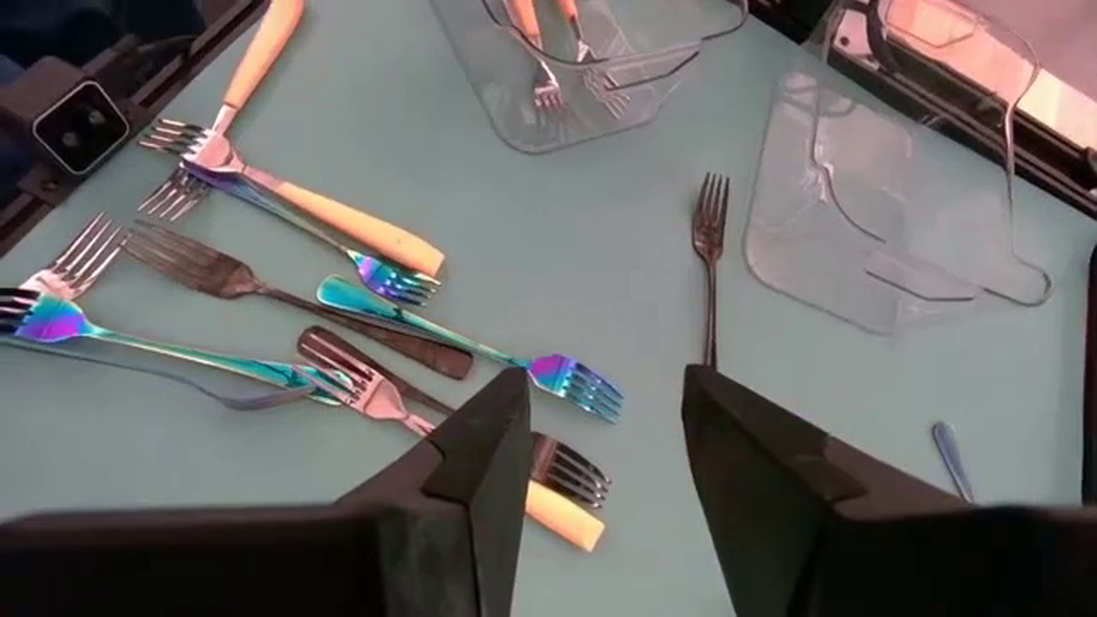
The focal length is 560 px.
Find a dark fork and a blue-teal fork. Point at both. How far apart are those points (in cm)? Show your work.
Dark fork: pixel (177, 256), depth: about 32.4 cm
Blue-teal fork: pixel (561, 376), depth: about 34.5 cm
Difference in the image plane: about 23.7 cm
Depth difference = 34.5 - 32.4 = 2.1 cm
Distance = sqrt(difference in the image plane^2 + depth difference^2) = sqrt(23.7^2 + 2.1^2) = 23.8 cm
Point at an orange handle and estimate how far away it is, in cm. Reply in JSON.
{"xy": [261, 45], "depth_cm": 37.9}
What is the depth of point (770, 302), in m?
0.42
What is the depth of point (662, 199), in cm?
42.9
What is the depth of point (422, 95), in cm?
40.8
